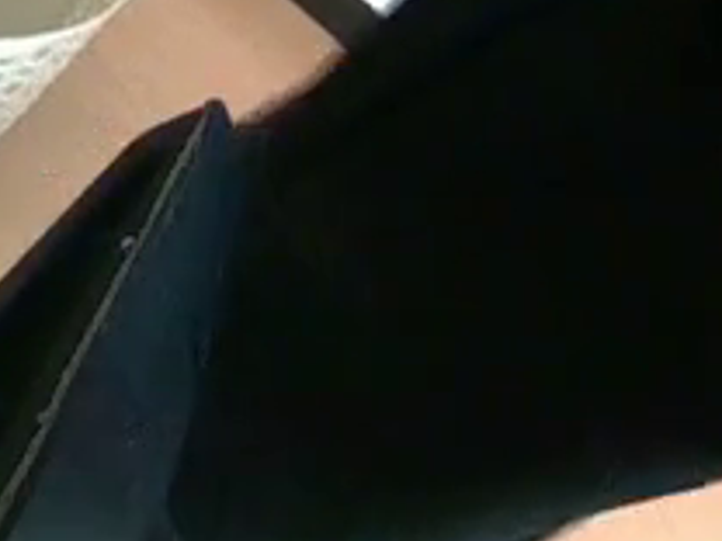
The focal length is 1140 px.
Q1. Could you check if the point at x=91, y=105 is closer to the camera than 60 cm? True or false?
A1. False.

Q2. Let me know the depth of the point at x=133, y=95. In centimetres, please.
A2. 140

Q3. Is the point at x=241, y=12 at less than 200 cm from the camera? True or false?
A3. True.

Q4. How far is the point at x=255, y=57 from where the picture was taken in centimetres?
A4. 152

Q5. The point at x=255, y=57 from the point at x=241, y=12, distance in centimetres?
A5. 8

